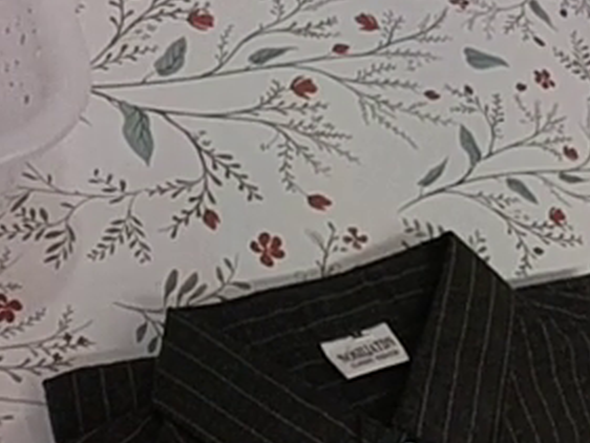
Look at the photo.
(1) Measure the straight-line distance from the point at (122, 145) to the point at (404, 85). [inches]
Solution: 6.7
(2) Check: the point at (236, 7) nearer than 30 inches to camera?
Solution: yes
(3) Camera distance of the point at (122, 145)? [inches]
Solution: 14.0
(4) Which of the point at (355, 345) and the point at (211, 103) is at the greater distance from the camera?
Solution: point at (211, 103)
